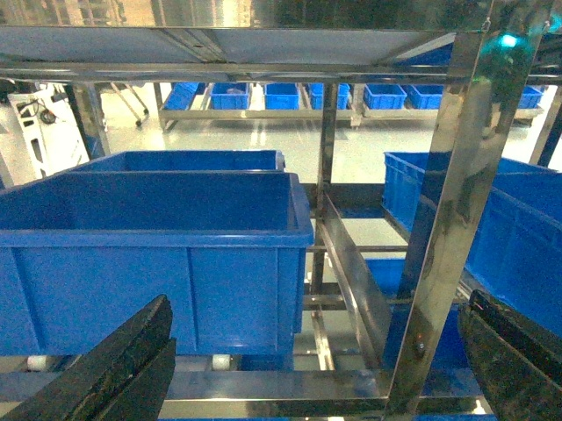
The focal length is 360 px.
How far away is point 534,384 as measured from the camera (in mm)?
76

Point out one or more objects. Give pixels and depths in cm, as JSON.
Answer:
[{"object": "steel post", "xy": [439, 219], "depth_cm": 28.2}, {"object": "blue crate", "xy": [148, 254], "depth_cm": 38.4}]

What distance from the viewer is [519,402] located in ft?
0.263

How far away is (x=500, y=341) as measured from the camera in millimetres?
86

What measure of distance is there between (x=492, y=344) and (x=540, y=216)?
1.537 feet

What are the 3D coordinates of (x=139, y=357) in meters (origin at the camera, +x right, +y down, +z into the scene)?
(-0.034, 0.031, 0.080)

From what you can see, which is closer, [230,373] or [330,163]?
[230,373]

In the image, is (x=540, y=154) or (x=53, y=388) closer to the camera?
(x=53, y=388)

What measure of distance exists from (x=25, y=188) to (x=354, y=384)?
1.949ft

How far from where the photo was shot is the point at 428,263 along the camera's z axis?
0.303 meters

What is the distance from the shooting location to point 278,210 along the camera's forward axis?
701 mm

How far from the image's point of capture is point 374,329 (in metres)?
0.513

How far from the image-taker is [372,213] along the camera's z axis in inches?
41.93

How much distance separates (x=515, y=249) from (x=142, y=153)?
0.927 metres

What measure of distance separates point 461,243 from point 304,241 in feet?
0.485

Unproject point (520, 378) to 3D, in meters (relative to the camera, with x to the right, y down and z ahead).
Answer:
(0.051, 0.036, 0.079)

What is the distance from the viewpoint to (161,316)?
9.2 cm

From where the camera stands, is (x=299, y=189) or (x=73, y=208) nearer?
(x=299, y=189)
